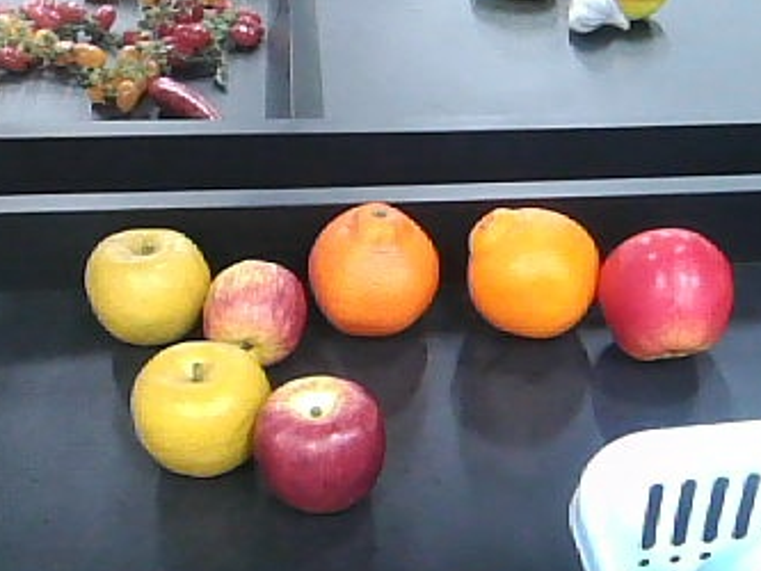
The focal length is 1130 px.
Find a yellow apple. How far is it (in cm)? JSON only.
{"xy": [149, 277], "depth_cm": 74.4}
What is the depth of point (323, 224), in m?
0.829
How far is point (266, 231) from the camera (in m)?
0.824
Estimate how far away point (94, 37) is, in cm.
111.7
